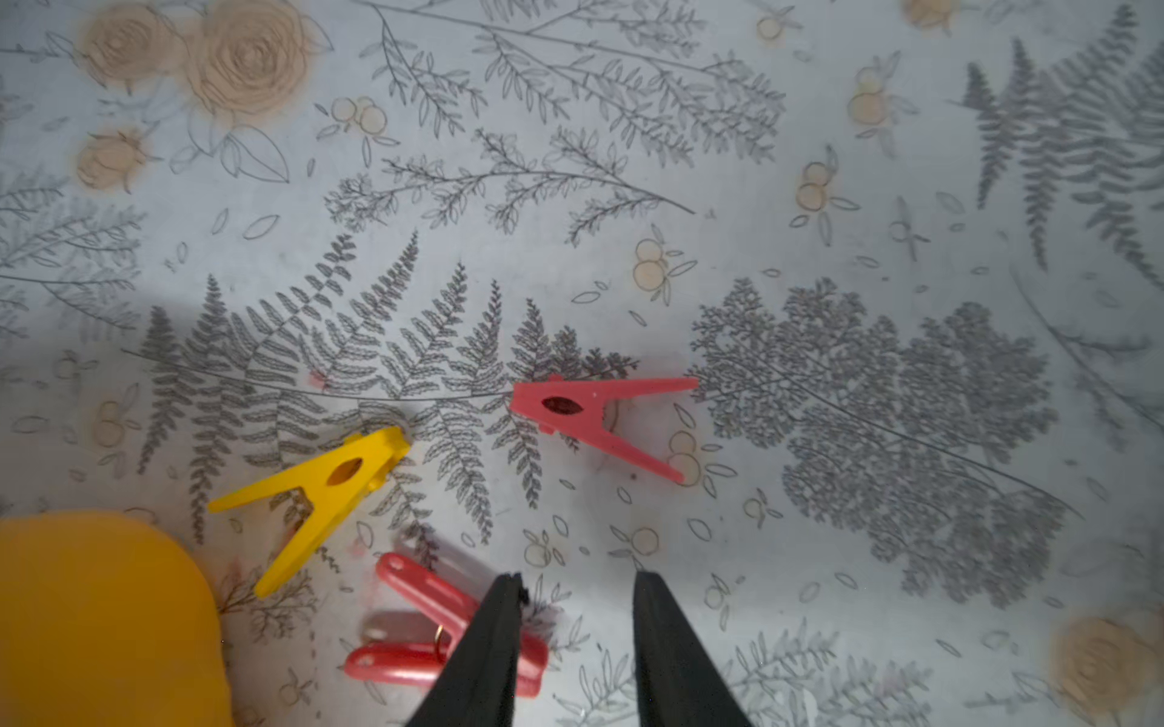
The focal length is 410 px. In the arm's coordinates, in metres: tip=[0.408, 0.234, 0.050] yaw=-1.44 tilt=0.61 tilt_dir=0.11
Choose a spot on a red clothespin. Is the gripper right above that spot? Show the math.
Red clothespin: at (410, 664)
Spot straight below the gripper: (576, 554)
Error right in the picture ~ -0.047 m
Error up in the picture ~ -0.025 m
Picture right, in the arm's axes = (cos(yaw), sin(yaw)) = (cos(-1.44), sin(-1.44)) = (0.130, -0.991)
Picture up, in the arm's axes = (-sin(yaw), cos(yaw)) = (0.991, 0.130)
Move = error right * picture right + error up * picture up = -0.047 * (0.130, -0.991) + (-0.025) * (0.991, 0.130) = (-0.031, 0.043) m
New position = tip + move = (0.408, 0.234) + (-0.031, 0.043) = (0.377, 0.277) m
Length of the move = sqrt((-0.031)**2 + 0.043**2) = 0.053 m
Lined up (within 0.02 m)? 0.053 >= 0.02, so no
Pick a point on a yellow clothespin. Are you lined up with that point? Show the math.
Yellow clothespin: at (337, 478)
Spot straight below the gripper: (576, 554)
Error right in the picture ~ -0.070 m
Error up in the picture ~ 0.022 m
Picture right, in the arm's axes = (cos(yaw), sin(yaw)) = (cos(-1.44), sin(-1.44)) = (0.130, -0.991)
Picture up, in the arm's axes = (-sin(yaw), cos(yaw)) = (0.991, 0.130)
Move = error right * picture right + error up * picture up = -0.070 * (0.130, -0.991) + 0.022 * (0.991, 0.130) = (0.013, 0.072) m
New position = tip + move = (0.408, 0.234) + (0.013, 0.072) = (0.421, 0.306) m
Length of the move = sqrt(0.013**2 + 0.072**2) = 0.073 m
Lined up (within 0.02 m)? 0.073 >= 0.02, so no
